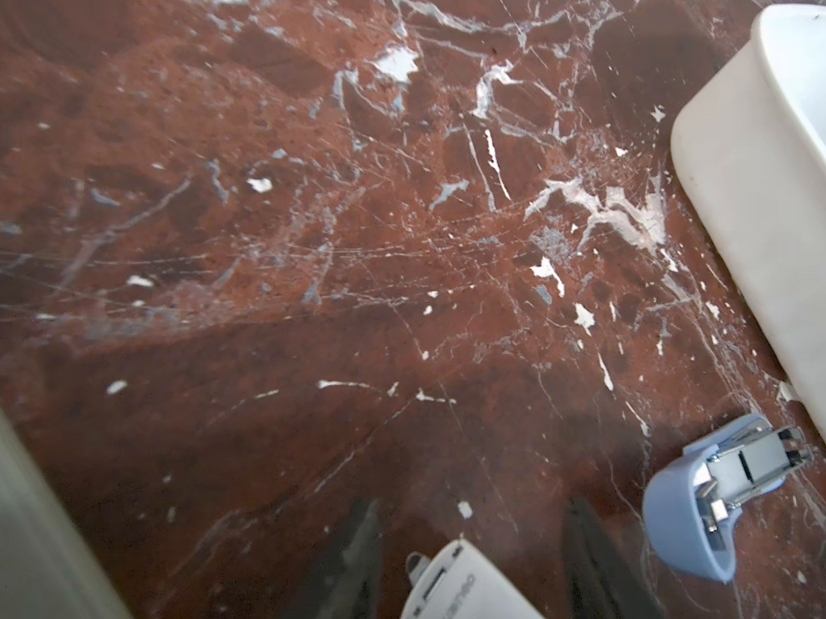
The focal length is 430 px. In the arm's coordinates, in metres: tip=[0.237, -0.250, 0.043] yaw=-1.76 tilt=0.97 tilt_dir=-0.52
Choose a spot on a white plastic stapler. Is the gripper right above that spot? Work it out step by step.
White plastic stapler: at (483, 602)
Spot straight below the gripper: (411, 515)
Gap right in the image ≈ 0.017 m
Gap up in the image ≈ -0.019 m
Image right, in the arm's axes = (cos(yaw), sin(yaw)) = (cos(-1.76), sin(-1.76)) = (-0.188, -0.982)
Image up, in the arm's axes = (-sin(yaw), cos(yaw)) = (0.982, -0.188)
Move = gap right * image right + gap up * image up = 0.017 * (-0.188, -0.982) + (-0.019) * (0.982, -0.188) = (-0.022, -0.013) m
Goal = tip + move = (0.237, -0.250) + (-0.022, -0.013) = (0.215, -0.263) m
Length of the move = sqrt((-0.022)^2 + (-0.013)^2) = 0.026 m
Lined up (within 0.02 m)? 0.026 >= 0.02, so no
